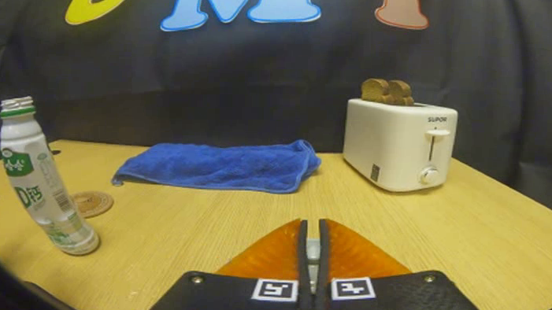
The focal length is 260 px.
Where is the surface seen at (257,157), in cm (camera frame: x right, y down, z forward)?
(-3.1, 0.6, 42.1)

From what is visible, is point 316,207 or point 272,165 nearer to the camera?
point 316,207

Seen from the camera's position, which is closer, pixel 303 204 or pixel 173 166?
pixel 303 204

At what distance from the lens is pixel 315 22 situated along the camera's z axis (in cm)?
45.6

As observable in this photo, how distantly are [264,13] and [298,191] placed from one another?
16.34 inches

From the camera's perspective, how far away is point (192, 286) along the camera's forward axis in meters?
0.071

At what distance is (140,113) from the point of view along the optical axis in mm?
556

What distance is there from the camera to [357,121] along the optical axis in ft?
1.434

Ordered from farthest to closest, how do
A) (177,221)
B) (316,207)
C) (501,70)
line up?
(501,70), (316,207), (177,221)

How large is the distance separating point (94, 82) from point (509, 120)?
1058 millimetres

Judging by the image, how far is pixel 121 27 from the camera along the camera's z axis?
0.486 m

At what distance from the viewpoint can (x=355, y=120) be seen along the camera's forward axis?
1.463 ft

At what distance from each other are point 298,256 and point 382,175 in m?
0.293

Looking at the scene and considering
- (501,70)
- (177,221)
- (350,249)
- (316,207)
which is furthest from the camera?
(501,70)

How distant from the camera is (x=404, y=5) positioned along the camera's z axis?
1.396 ft

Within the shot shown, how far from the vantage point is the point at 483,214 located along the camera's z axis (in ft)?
0.806

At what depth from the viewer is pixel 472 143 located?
47.1cm

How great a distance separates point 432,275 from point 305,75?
0.497m

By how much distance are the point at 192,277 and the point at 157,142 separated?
57.9 cm

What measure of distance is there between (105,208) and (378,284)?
13.79 inches

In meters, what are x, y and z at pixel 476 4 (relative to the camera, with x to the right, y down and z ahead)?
(0.504, -0.422, 0.361)

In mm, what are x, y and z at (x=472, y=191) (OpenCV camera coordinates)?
(318, 78, 315)
